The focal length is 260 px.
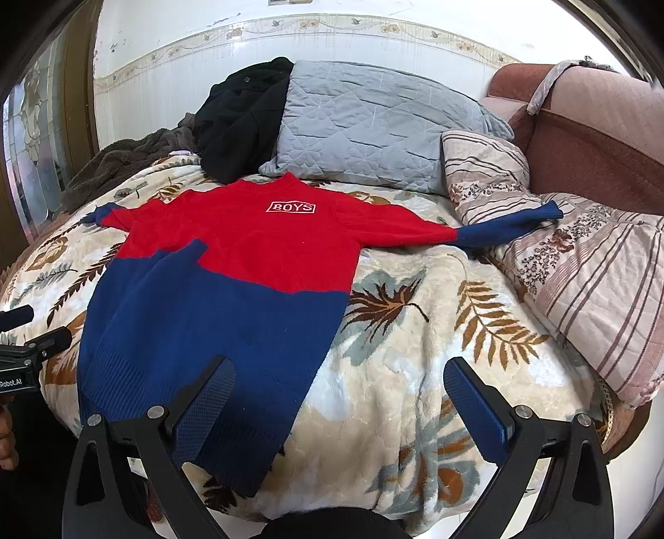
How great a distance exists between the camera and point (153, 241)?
0.322 m

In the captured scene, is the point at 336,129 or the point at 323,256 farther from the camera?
the point at 336,129

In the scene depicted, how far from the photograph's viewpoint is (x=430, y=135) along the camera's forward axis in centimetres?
53.5

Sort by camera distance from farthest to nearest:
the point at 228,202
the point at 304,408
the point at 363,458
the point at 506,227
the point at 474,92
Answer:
the point at 474,92
the point at 228,202
the point at 506,227
the point at 304,408
the point at 363,458

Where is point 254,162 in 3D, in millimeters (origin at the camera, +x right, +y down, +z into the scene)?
(-212, -313, 584)

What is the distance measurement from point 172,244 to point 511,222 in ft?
1.662

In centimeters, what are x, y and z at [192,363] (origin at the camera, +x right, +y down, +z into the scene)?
(-12.5, 6.9, 18.8)

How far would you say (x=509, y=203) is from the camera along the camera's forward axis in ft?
1.322

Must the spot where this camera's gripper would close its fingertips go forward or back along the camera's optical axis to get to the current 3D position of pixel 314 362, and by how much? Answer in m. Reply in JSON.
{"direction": "forward", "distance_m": 0.086}

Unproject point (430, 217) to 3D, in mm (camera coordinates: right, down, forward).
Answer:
(183, -130, 468)

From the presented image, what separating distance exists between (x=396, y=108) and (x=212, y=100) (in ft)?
1.930

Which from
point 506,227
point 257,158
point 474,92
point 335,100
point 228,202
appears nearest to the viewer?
point 506,227

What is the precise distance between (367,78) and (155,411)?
73.2 cm

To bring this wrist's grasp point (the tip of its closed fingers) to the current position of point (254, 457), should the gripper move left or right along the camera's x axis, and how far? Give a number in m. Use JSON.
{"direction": "left", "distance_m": 0.063}

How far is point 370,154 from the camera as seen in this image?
1.767 feet

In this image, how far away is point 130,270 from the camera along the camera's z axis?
0.270m

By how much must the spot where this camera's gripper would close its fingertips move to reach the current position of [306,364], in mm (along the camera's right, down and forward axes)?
(-28, 33, 83)

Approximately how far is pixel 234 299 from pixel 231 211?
0.761 ft

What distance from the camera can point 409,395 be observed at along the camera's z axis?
0.196 meters

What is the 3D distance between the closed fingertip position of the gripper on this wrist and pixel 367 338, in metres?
0.119

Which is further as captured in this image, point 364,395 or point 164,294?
point 164,294

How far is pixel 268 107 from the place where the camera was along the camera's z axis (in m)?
0.528

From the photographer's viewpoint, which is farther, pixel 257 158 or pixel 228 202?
pixel 257 158

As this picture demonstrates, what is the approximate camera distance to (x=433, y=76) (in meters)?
0.671

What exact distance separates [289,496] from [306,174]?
23.48 inches

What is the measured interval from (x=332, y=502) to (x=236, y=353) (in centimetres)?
15.3

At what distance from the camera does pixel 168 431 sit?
5.7 centimetres
